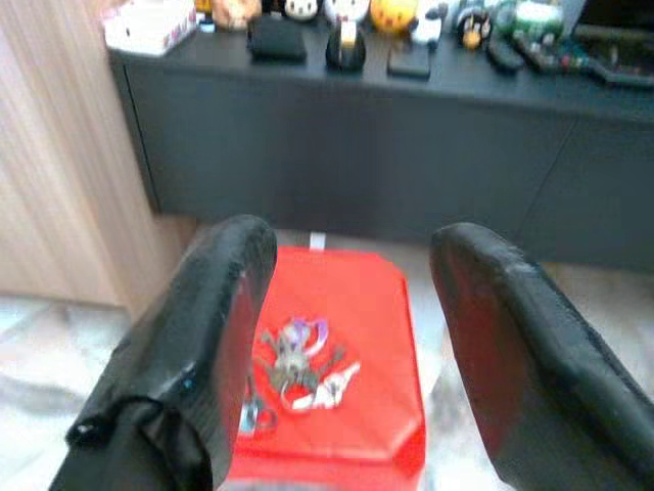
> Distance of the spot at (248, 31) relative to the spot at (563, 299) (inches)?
Approx. 35.5 in
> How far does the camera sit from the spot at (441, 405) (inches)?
Approx. 35.8 in
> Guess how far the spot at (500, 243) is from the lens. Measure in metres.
Approx. 0.079 m
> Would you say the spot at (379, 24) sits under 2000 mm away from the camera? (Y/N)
Y
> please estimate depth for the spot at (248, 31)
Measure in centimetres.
Approx. 83.6 cm
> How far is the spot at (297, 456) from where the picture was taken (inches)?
Approx. 14.6 in
